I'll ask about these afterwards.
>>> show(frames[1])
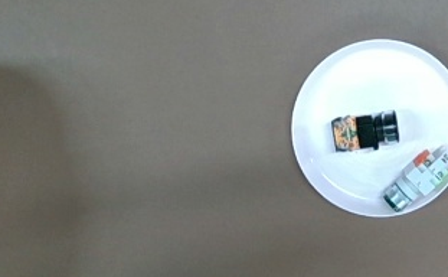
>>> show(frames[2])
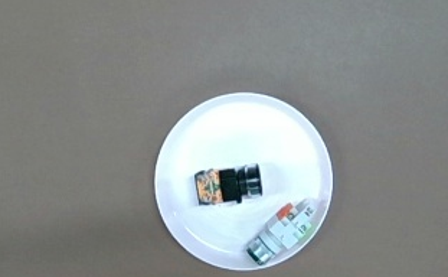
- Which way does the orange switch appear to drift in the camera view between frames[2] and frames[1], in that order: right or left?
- Right.
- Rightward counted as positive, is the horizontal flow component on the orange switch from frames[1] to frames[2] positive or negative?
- Negative.
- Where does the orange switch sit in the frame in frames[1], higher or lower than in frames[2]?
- Higher.
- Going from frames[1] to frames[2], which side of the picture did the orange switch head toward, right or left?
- Left.
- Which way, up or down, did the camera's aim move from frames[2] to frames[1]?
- Down.
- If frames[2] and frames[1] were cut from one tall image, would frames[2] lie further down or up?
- Up.
